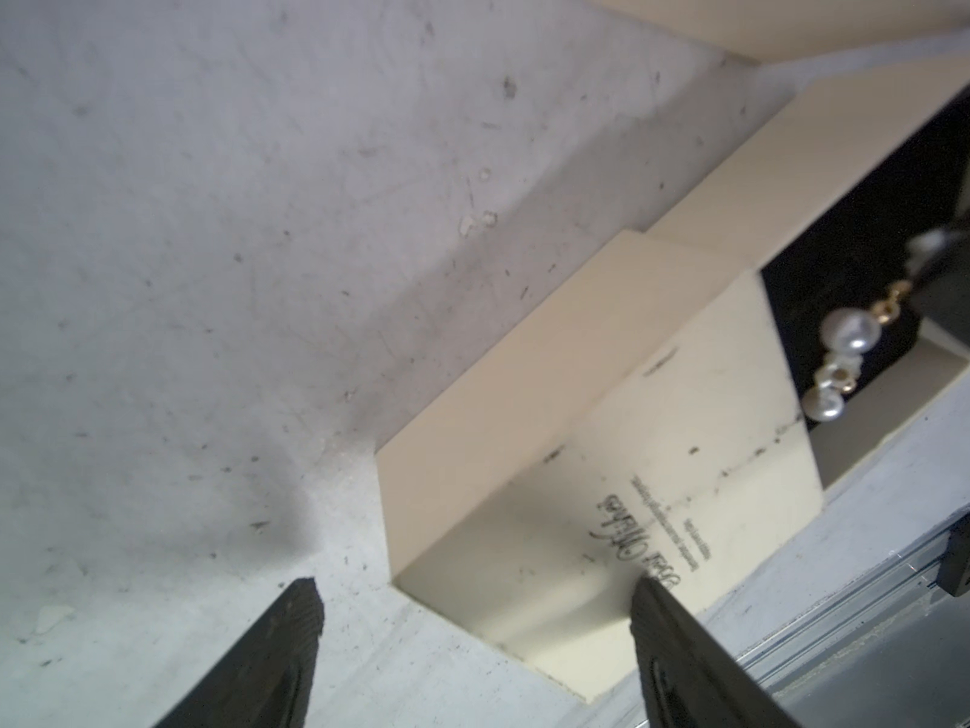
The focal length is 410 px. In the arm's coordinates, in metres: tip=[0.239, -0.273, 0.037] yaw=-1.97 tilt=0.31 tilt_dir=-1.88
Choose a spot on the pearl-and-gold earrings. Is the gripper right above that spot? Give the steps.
Pearl-and-gold earrings: pixel (846, 352)
Going straight down, the gripper lands at: (458, 594)
Offset right in the image ≈ 0.081 m
Offset up in the image ≈ 0.052 m
Image right, in the arm's axes = (cos(yaw), sin(yaw)) = (cos(-1.97), sin(-1.97)) = (-0.389, -0.921)
Image up, in the arm's axes = (-sin(yaw), cos(yaw)) = (0.921, -0.389)
Move = offset right × image right + offset up × image up = 0.081 × (-0.389, -0.921) + 0.052 × (0.921, -0.389) = (0.016, -0.095) m
Target = tip + move = (0.239, -0.273) + (0.016, -0.095) = (0.255, -0.368) m
Distance to move = √(0.016² + (-0.095)²) = 0.096 m
Lined up (within 0.02 m)? 0.096 ≥ 0.02, so no
